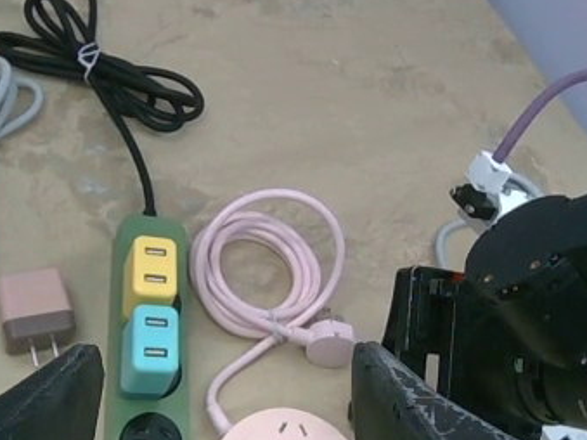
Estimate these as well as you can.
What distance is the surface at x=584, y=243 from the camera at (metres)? 0.26 metres
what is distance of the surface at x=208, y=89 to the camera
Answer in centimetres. 59 centimetres
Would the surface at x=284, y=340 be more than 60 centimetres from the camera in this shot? No
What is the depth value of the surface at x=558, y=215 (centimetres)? 28 centimetres
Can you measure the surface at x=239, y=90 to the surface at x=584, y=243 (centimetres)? 40 centimetres
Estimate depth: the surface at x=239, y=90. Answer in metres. 0.60 metres
